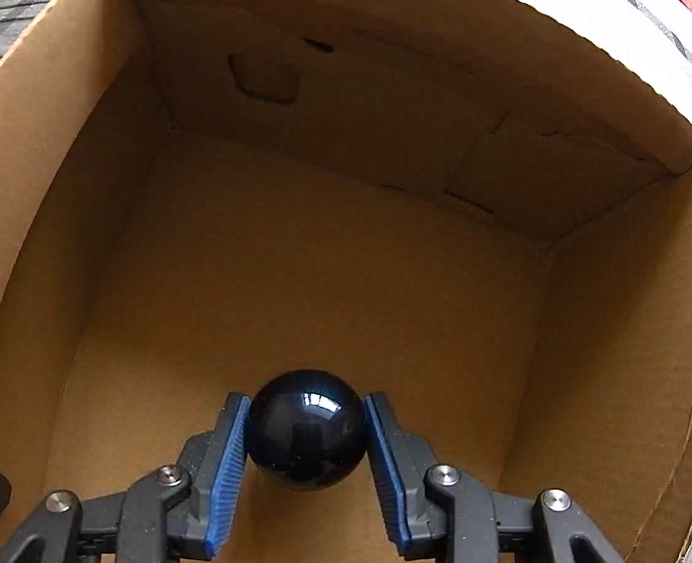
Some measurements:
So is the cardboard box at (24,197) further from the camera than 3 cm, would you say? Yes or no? Yes.
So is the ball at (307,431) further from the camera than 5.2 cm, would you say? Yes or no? Yes.
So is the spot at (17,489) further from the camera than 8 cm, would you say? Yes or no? Yes.
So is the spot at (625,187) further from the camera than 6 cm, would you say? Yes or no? Yes.
